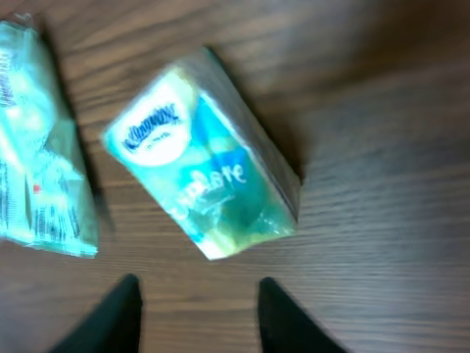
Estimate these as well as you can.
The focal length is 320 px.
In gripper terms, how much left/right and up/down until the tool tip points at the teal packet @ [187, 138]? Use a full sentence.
The gripper is lined up with the teal packet @ [187, 138] once it moves 0.3 inches left and 1.5 inches up.

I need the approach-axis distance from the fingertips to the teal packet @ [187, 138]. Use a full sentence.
Depth-wise, along the approach, the teal packet @ [187, 138] lies in front of the fingers by 1.2 inches.

